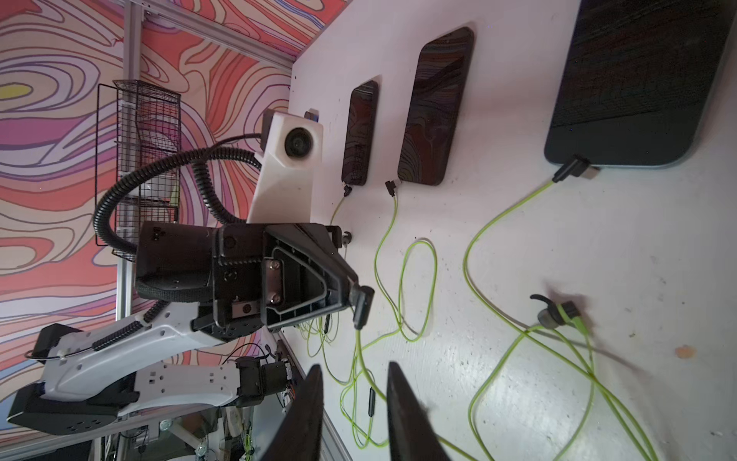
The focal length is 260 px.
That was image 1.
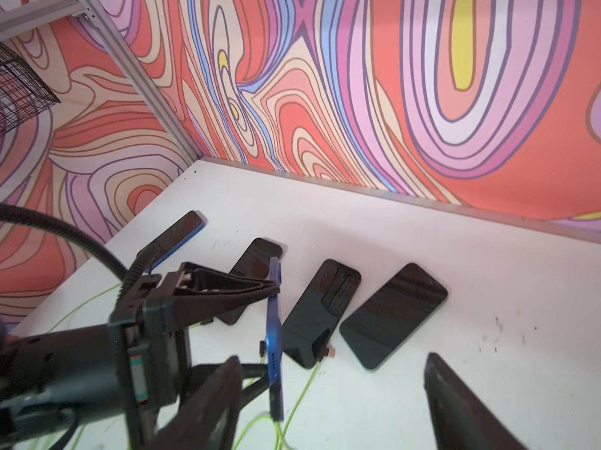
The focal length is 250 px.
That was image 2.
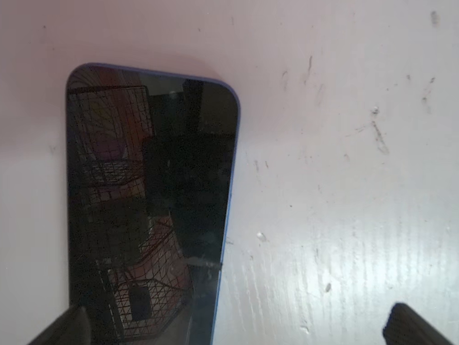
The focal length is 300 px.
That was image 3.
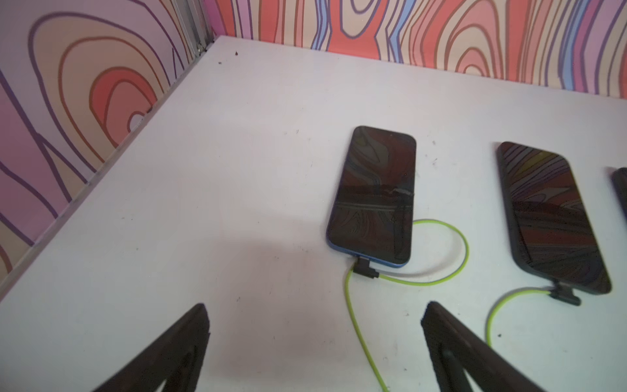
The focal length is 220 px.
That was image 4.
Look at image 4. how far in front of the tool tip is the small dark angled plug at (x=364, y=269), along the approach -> 68 millimetres
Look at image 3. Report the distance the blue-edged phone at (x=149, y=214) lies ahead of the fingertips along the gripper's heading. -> 47 millimetres
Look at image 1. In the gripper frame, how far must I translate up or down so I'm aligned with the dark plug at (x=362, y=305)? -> up by 3 millimetres
